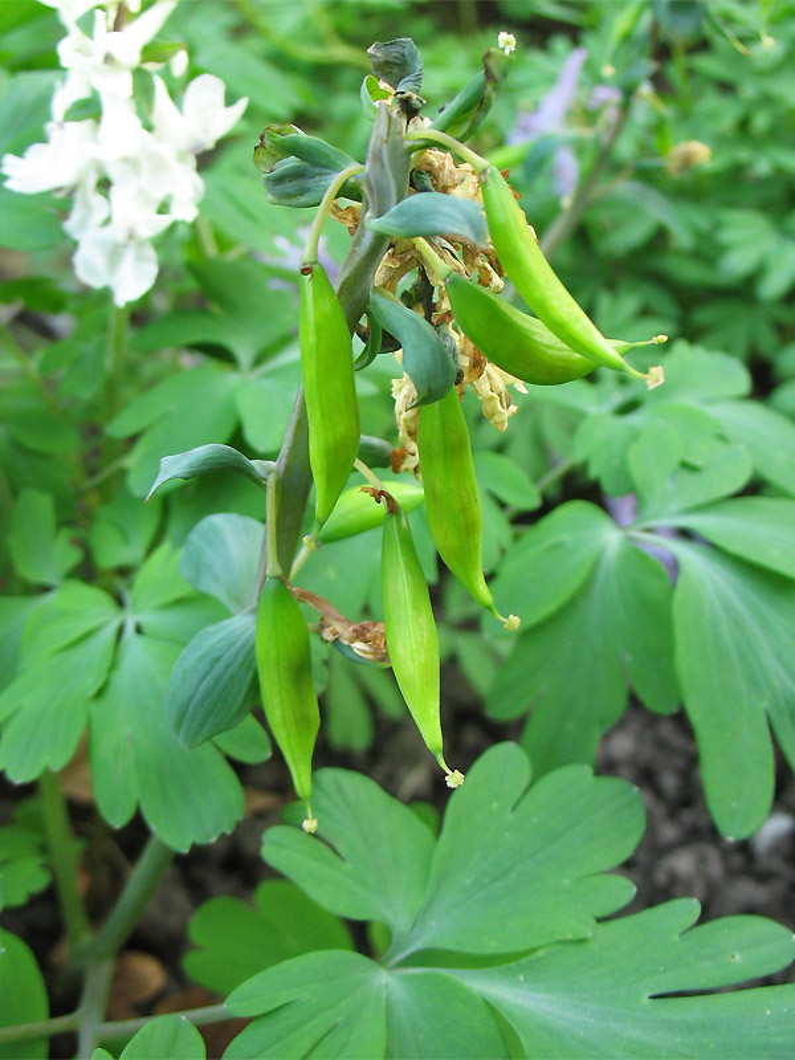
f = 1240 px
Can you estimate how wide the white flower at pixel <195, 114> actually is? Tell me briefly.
Maybe 1.0 centimetres.
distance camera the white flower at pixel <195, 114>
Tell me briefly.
I'd say 13.0 centimetres.
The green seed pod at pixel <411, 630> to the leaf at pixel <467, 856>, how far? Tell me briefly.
~3.7 centimetres
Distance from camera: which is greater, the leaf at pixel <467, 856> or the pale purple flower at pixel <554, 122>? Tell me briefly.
The pale purple flower is further.
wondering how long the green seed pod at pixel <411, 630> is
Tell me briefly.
It comes to about 2.3 centimetres.
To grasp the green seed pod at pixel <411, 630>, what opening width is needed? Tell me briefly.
0.4 centimetres or so.
